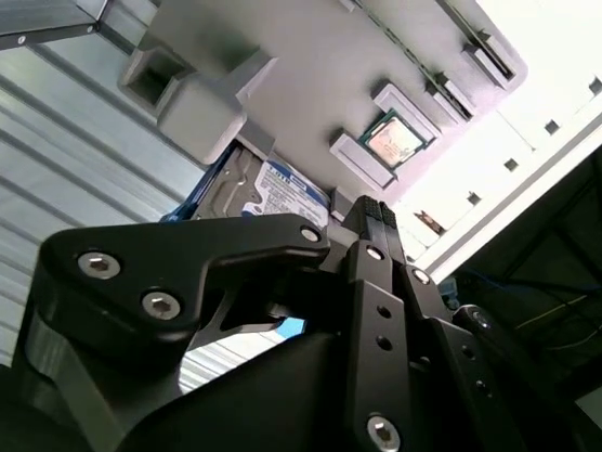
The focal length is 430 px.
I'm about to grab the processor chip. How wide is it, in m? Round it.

0.04 m.

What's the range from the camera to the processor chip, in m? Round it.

0.32 m.

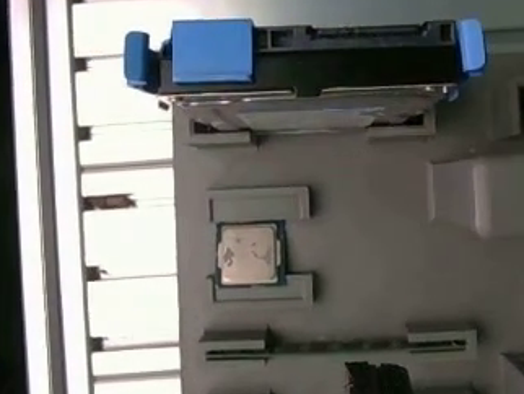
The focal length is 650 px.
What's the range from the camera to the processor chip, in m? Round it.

0.35 m.

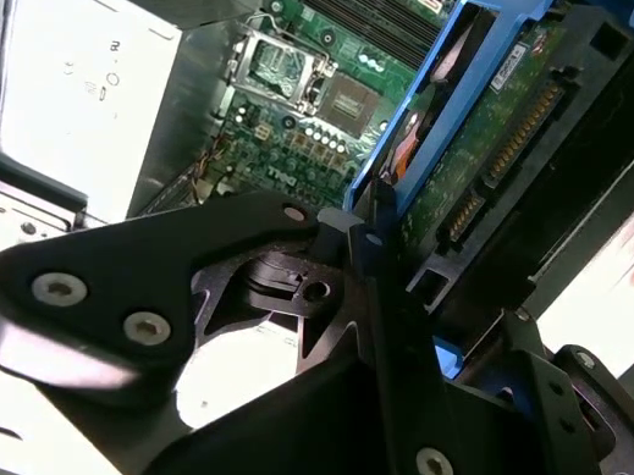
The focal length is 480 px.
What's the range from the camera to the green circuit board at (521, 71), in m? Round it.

0.12 m.

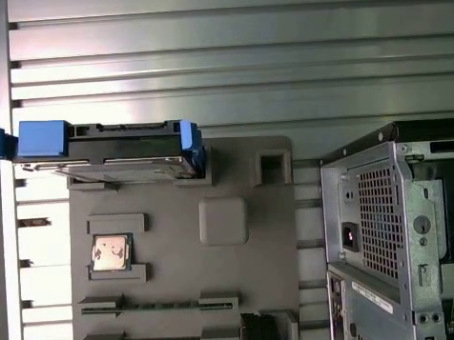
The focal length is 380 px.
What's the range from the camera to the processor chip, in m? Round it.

0.35 m.

